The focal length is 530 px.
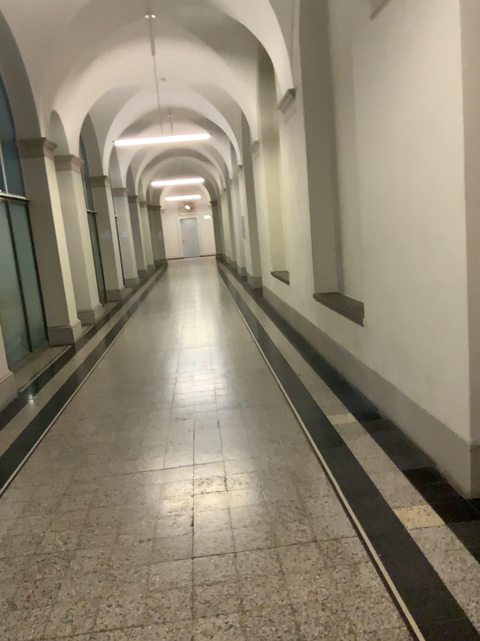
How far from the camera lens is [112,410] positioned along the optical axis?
15.4ft

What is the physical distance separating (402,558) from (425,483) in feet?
2.33

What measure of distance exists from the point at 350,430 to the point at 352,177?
2.01m

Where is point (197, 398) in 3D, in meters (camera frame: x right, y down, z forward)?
(-0.38, 0.77, 4.82)

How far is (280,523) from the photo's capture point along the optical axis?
2.72m

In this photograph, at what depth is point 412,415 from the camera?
357 cm

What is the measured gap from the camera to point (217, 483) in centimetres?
322

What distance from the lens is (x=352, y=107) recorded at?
163 inches

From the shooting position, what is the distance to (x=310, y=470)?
10.7 feet

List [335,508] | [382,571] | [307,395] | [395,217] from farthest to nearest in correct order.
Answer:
[307,395] > [395,217] > [335,508] > [382,571]

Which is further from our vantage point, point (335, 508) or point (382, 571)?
point (335, 508)

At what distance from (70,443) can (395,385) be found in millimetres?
2476

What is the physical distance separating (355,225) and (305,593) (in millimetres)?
2933

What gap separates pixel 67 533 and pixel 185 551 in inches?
27.4

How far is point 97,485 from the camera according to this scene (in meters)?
3.32

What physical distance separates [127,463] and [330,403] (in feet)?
5.74

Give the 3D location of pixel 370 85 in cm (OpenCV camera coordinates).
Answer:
(90, -157, 366)

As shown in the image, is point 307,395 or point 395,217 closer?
point 395,217

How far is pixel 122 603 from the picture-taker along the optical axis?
7.34ft

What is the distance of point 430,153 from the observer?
9.32 feet

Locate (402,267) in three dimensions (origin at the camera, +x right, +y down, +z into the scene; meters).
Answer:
(1.06, -0.29, 3.42)

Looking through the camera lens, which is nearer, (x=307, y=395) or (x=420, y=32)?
(x=420, y=32)

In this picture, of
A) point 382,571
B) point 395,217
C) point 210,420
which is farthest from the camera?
point 210,420
